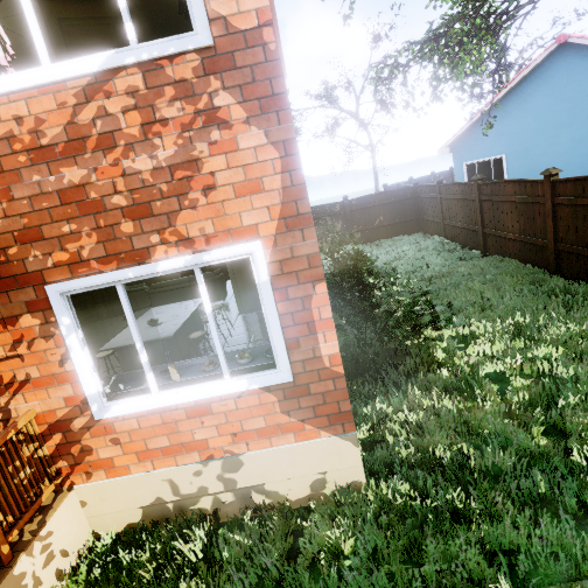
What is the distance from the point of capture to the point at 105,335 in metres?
9.53

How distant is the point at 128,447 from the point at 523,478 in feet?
12.7

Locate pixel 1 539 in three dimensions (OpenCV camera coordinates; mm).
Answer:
(-2407, 2014, 3262)

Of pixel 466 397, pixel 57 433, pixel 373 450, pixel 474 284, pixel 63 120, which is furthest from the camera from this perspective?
pixel 474 284

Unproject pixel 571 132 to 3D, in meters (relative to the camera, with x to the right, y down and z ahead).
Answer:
(11.75, -6.88, 15.15)

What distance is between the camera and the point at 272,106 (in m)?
3.03

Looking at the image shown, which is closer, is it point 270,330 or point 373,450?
point 270,330

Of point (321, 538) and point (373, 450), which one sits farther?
point (373, 450)

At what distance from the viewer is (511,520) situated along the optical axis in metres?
3.28

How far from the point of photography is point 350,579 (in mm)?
3140

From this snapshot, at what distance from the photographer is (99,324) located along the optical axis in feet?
35.2

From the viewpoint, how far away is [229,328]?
7.92 metres

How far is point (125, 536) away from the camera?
4.18 meters

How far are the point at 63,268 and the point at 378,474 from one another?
12.7 ft

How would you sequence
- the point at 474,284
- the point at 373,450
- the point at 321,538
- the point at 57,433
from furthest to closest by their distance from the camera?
the point at 474,284 > the point at 373,450 > the point at 57,433 > the point at 321,538

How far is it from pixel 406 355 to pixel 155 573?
4.56 m

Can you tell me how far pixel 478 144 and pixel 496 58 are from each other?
29319 mm

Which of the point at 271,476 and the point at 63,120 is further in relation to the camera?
the point at 271,476

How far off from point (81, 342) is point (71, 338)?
0.09 metres

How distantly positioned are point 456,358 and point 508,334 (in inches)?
45.9

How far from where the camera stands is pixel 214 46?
2918mm

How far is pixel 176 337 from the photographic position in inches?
246

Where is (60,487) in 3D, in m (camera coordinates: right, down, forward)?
(-2.43, 2.00, 4.07)
